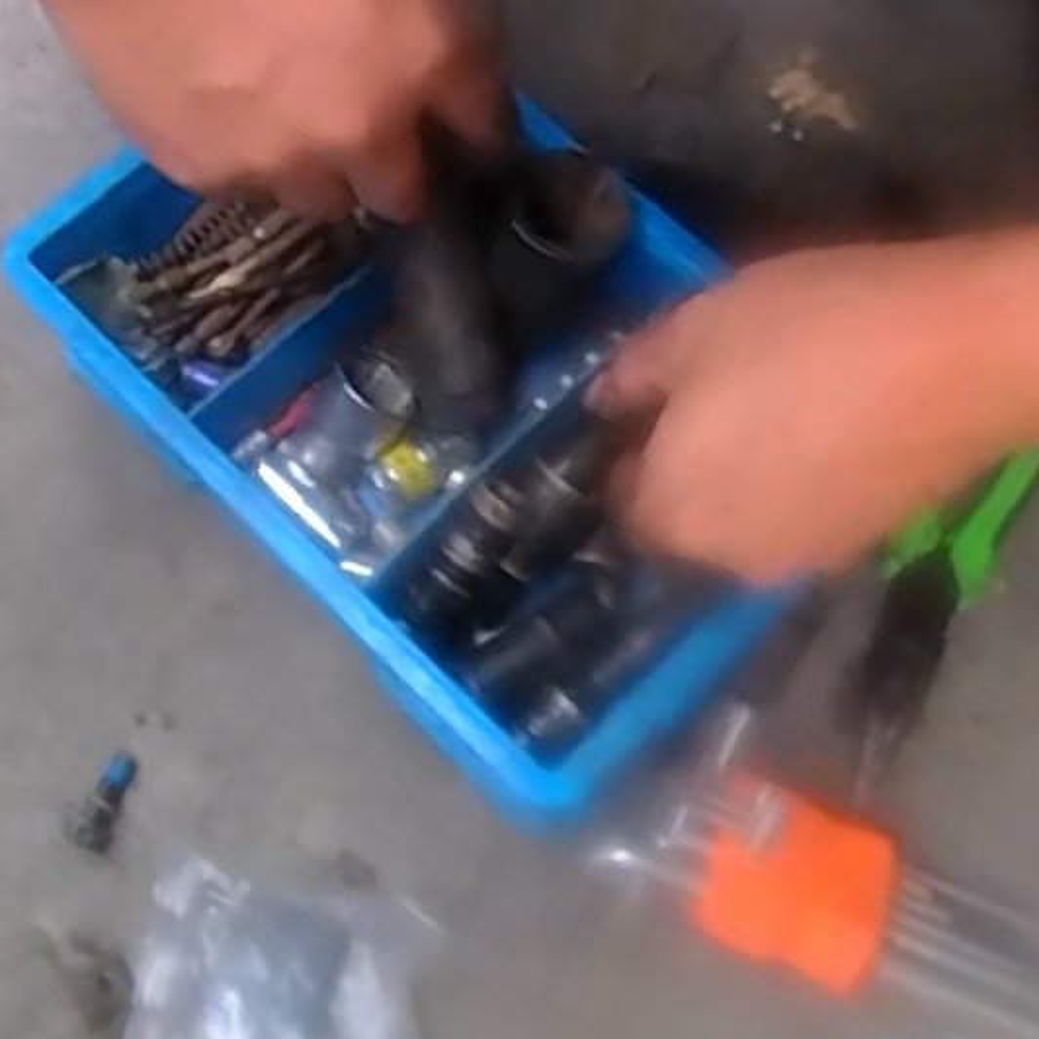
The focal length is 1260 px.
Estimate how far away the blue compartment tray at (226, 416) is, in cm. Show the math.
Edge pixels: (116, 153), (677, 729)
Physical size ≈ 27.4 cm
Apparent size = √((677 - 116)² + (729 - 153)²) = 804 px
Depth = focal length × physical size / apparent size = 1260 × 27.4 / 804 = 42.9 cm
